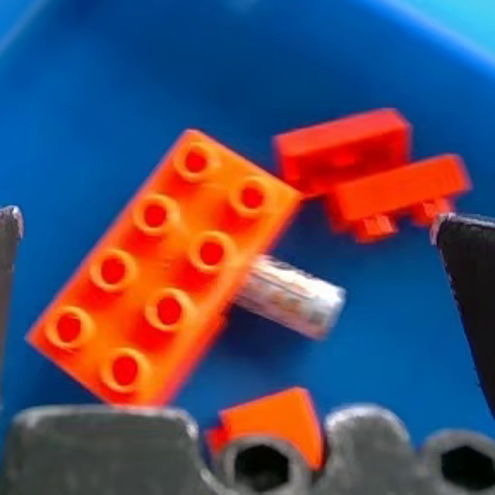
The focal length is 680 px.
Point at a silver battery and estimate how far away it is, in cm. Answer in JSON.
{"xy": [292, 297], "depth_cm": 14.4}
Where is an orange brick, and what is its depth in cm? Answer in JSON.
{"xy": [165, 259], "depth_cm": 13.8}
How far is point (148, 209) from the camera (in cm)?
14.0
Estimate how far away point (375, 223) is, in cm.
15.4
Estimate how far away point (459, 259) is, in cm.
9.7
